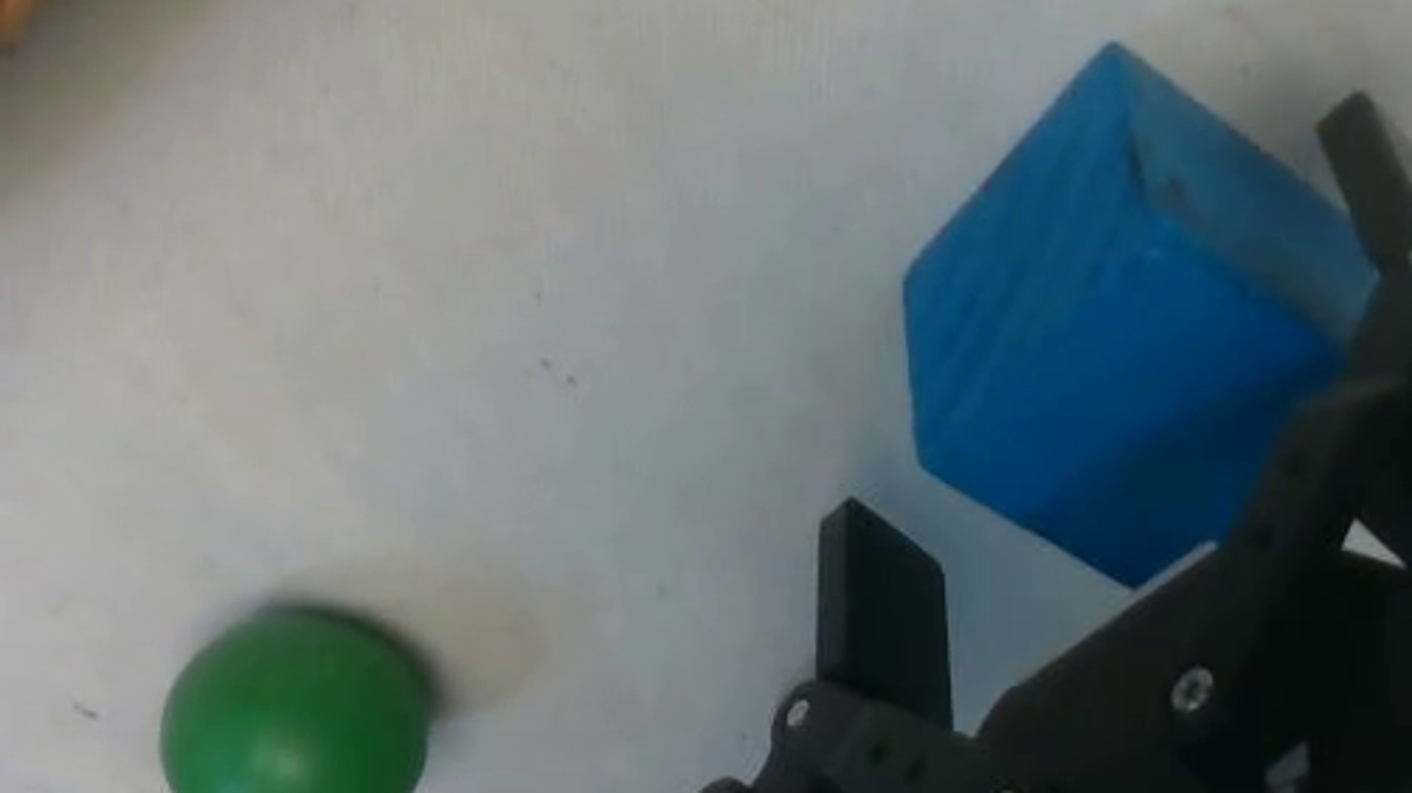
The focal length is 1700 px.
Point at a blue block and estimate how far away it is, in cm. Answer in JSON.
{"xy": [1134, 299], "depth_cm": 21.4}
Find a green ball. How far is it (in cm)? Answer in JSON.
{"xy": [296, 721], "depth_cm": 28.7}
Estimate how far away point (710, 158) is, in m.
0.254
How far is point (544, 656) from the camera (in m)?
0.324
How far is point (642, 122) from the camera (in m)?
0.250
